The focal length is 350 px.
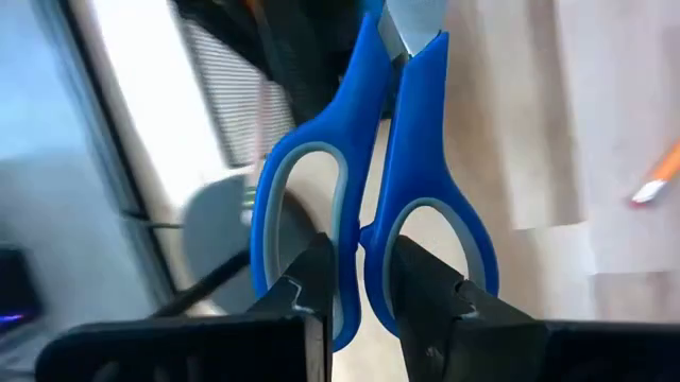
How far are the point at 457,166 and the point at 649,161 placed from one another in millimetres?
114

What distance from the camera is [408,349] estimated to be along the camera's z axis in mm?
81

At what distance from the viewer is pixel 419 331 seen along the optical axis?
73mm

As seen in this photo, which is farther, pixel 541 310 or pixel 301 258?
pixel 541 310

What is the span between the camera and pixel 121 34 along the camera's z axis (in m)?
0.328

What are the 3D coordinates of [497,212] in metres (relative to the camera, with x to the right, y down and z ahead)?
(0.114, 0.014, 0.252)

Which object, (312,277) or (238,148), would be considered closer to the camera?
(312,277)

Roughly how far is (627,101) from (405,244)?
206 mm

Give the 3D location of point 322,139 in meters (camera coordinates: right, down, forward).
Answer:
(-0.006, -0.017, 0.106)

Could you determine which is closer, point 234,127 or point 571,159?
point 571,159

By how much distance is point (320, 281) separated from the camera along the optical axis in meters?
0.072

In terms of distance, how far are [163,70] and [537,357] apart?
367 millimetres

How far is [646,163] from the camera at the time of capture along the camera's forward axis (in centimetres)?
21.3

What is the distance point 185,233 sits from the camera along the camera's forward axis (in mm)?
355

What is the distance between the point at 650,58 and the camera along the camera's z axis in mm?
198

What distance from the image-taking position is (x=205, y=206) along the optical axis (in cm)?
32.8

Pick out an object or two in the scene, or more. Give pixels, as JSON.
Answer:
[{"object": "blue-handled scissors", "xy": [372, 139]}]

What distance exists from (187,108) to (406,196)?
0.289m
